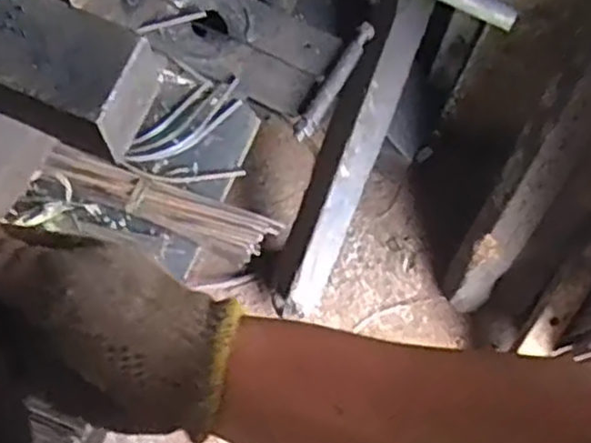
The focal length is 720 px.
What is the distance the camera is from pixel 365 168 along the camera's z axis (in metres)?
1.194

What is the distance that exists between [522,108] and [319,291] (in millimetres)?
454

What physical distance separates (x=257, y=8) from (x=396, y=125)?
1.148 ft

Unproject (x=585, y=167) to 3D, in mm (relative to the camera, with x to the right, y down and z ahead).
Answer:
(396, -73, 990)

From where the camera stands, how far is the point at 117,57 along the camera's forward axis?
329mm

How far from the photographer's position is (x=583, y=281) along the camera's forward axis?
3.584 feet

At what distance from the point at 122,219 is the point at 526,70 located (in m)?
0.636

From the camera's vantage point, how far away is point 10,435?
278 mm

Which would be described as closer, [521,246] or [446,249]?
[521,246]

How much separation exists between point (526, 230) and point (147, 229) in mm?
570

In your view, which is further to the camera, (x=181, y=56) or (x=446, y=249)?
(x=446, y=249)

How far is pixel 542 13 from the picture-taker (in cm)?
100.6

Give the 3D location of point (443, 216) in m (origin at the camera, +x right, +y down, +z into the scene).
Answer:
(0.302, -0.011, 1.477)

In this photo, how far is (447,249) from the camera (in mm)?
1502

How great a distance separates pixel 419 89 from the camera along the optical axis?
136.3 centimetres

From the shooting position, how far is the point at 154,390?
12.08 inches

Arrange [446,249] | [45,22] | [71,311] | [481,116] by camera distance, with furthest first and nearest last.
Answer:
[446,249], [481,116], [45,22], [71,311]

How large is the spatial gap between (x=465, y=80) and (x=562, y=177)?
291 mm

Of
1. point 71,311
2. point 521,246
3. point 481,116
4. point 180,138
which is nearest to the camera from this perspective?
point 71,311

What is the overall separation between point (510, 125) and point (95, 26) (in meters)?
0.980

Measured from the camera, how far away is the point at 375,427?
0.309 metres

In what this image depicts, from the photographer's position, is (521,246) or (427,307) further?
(427,307)

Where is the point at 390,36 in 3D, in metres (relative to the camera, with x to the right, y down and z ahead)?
(0.143, -0.277, 1.096)
